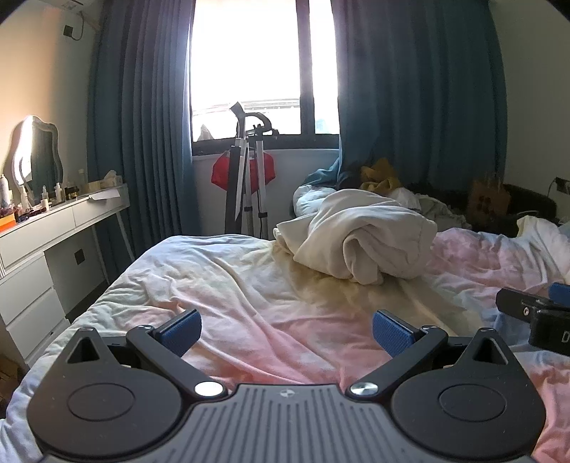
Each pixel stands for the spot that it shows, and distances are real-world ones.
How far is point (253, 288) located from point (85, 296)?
71.17 inches

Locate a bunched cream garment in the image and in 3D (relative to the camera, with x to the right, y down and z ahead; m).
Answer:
[359,239], at (0.132, -0.014, 0.480)

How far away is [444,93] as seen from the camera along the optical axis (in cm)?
142.7

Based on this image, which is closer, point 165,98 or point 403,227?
point 403,227

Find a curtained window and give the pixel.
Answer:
(249, 71)

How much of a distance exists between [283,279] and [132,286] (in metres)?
0.34

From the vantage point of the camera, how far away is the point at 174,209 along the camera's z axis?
1.75 metres

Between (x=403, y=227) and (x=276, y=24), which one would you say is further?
(x=276, y=24)

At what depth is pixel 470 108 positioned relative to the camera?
144.2 cm

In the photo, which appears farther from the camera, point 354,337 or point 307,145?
point 307,145

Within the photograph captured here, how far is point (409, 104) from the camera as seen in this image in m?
1.47

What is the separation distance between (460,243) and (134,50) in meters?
2.31

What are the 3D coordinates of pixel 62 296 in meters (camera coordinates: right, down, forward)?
(-1.544, 0.339, 1.301)

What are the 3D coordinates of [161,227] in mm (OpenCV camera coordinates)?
(-918, -143, 1770)

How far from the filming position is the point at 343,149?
1491 millimetres

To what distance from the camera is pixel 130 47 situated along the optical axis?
1304mm

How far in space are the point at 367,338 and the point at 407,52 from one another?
187.3cm

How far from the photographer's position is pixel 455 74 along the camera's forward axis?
4.427 ft

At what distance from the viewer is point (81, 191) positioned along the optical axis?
51.38 inches
